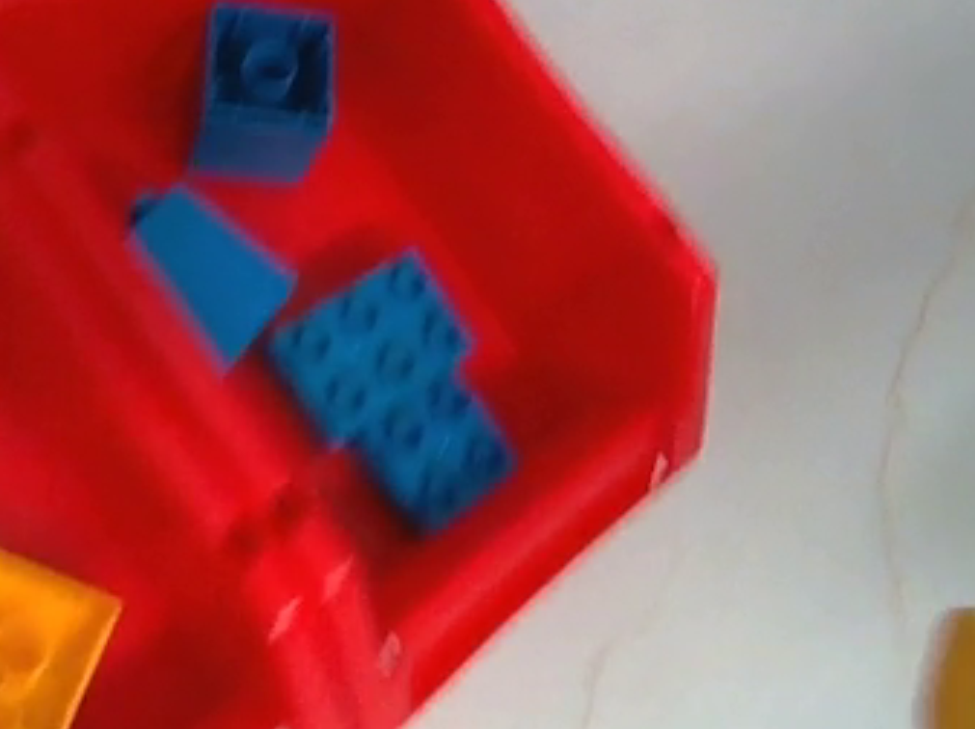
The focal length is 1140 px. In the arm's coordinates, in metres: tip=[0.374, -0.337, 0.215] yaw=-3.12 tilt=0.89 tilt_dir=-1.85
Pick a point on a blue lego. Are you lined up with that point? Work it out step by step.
Blue lego: at (267, 114)
Going straight down, the gripper lands at: (113, 703)
Error right in the picture ~ 0.021 m
Error up in the picture ~ 0.136 m
Picture right, in the arm's axes = (cos(yaw), sin(yaw)) = (cos(-3.12), sin(-3.12)) = (-1.000, -0.022)
Picture up, in the arm's axes = (-sin(yaw), cos(yaw)) = (0.022, -1.000)
Move = error right * picture right + error up * picture up = 0.021 * (-1.000, -0.022) + 0.136 * (0.022, -1.000) = (-0.018, -0.136) m
New position = tip + move = (0.374, -0.337) + (-0.018, -0.136) = (0.356, -0.473) m
Length of the move = sqrt((-0.018)**2 + (-0.136)**2) = 0.137 m
Lined up (within 0.02 m)? 0.137 >= 0.02, so no
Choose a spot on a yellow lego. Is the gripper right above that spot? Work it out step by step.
Yellow lego: at (4, 684)
Going straight down, the gripper lands at: (113, 703)
Error right in the picture ~ -0.026 m
Error up in the picture ~ 0.004 m
Picture right, in the arm's axes = (cos(yaw), sin(yaw)) = (cos(-3.12), sin(-3.12)) = (-1.000, -0.022)
Picture up, in the arm's axes = (-sin(yaw), cos(yaw)) = (0.022, -1.000)
Move = error right * picture right + error up * picture up = -0.026 * (-1.000, -0.022) + 0.004 * (0.022, -1.000) = (0.026, -0.003) m
New position = tip + move = (0.374, -0.337) + (0.026, -0.003) = (0.400, -0.340) m
Length of the move = sqrt(0.026**2 + (-0.003)**2) = 0.026 m
Lined up (within 0.02 m)? 0.026 >= 0.02, so no
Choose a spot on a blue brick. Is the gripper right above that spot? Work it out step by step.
Blue brick: at (389, 337)
Going straight down, the gripper lands at: (113, 703)
Error right in the picture ~ 0.060 m
Error up in the picture ~ 0.088 m
Picture right, in the arm's axes = (cos(yaw), sin(yaw)) = (cos(-3.12), sin(-3.12)) = (-1.000, -0.022)
Picture up, in the arm's axes = (-sin(yaw), cos(yaw)) = (0.022, -1.000)
Move = error right * picture right + error up * picture up = 0.060 * (-1.000, -0.022) + 0.088 * (0.022, -1.000) = (-0.058, -0.089) m
New position = tip + move = (0.374, -0.337) + (-0.058, -0.089) = (0.316, -0.426) m
Length of the move = sqrt((-0.058)**2 + (-0.089)**2) = 0.106 m
Lined up (within 0.02 m)? 0.106 >= 0.02, so no
